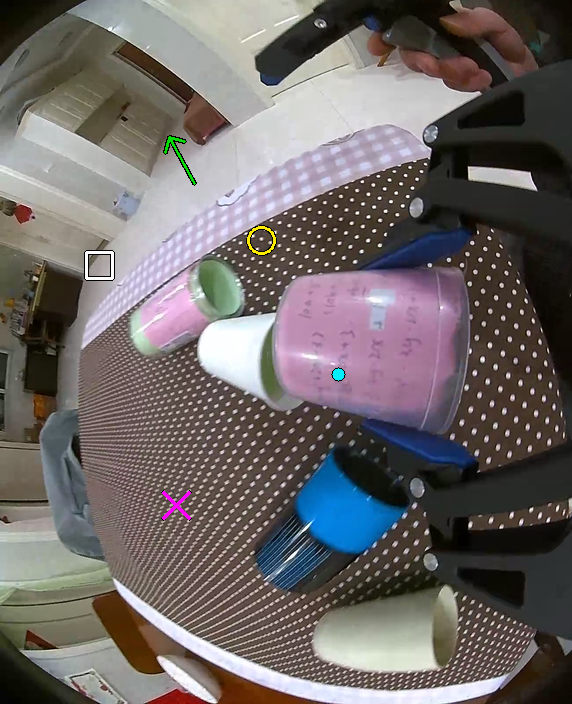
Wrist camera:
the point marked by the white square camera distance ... 2.6 metres
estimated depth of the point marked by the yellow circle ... 0.3 metres
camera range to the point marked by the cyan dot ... 0.1 metres
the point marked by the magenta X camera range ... 0.3 metres
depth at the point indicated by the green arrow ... 2.6 metres
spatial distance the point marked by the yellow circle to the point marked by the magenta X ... 0.3 metres
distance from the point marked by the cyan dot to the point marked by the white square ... 3.7 metres
